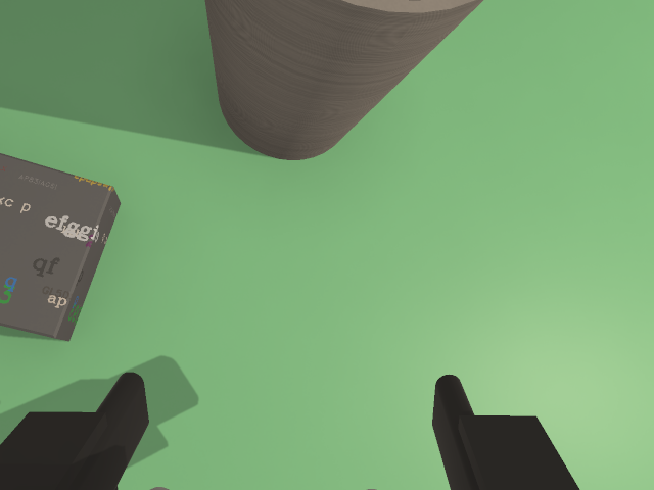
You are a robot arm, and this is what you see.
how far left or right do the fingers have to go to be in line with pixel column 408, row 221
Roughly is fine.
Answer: Right 4cm
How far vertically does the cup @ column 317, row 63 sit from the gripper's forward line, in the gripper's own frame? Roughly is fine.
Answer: Up 8cm
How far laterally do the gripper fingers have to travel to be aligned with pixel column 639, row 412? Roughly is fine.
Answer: Right 15cm
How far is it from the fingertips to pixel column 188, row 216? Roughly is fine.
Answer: ~9cm
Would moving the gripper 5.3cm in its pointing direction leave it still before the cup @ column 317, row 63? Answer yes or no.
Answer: No
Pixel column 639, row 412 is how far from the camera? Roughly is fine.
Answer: ~23cm
